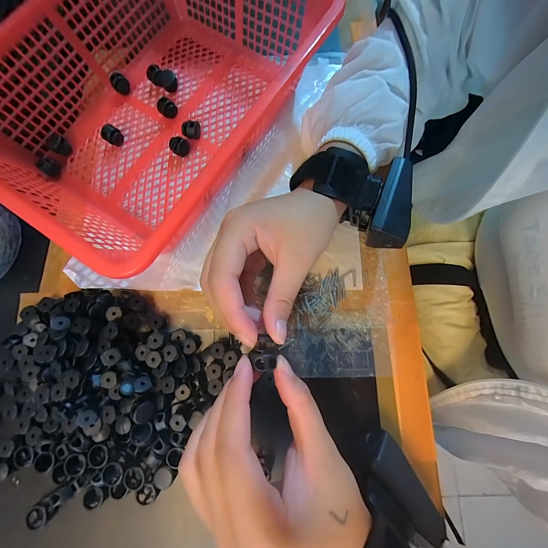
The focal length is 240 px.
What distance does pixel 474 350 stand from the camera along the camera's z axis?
29.8cm

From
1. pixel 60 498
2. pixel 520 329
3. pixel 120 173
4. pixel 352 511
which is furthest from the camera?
pixel 120 173

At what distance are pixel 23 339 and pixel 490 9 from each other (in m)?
0.451

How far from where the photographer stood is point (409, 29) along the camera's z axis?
199 millimetres

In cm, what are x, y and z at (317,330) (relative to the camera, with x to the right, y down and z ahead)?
(4.0, 5.2, 22.0)

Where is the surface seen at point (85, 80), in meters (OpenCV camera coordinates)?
(-0.192, -0.196, 0.242)

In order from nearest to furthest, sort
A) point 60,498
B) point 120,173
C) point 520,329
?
1. point 60,498
2. point 520,329
3. point 120,173

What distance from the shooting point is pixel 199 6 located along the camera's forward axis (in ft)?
0.863

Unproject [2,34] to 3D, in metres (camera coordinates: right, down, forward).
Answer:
(-0.218, -0.192, 0.192)

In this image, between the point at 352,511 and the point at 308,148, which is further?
the point at 308,148

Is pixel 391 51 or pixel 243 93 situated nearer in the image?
pixel 391 51

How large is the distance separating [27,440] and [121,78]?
0.350 meters

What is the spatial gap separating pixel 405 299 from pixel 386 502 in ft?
0.504

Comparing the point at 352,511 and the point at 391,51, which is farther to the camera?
the point at 391,51

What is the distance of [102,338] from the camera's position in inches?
7.82

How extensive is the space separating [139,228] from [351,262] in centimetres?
21.1

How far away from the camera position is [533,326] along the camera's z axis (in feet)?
0.636

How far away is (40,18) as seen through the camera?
202 mm

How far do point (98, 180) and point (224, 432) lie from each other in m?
0.269

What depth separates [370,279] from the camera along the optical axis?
0.229 m

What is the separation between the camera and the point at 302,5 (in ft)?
0.694

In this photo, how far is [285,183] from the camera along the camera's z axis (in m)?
0.246

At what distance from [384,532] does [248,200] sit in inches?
10.41
